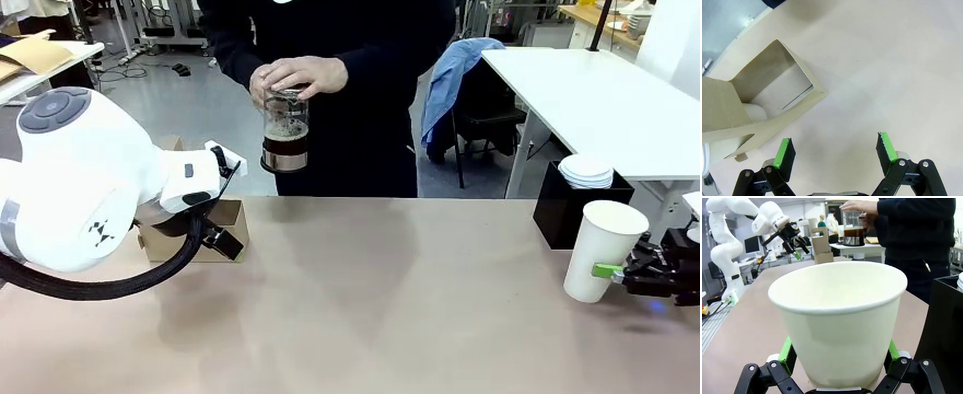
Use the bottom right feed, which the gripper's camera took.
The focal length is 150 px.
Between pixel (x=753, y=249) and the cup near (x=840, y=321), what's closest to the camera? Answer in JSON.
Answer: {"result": "cup near (x=840, y=321)"}
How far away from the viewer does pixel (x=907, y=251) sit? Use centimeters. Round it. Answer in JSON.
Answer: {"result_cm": 47}
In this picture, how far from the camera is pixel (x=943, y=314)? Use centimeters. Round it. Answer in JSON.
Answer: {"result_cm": 13}
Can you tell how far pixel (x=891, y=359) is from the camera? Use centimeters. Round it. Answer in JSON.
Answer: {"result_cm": 10}
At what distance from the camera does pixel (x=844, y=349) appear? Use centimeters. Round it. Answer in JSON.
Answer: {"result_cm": 7}
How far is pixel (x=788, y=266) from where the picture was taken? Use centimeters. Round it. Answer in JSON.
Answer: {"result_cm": 98}
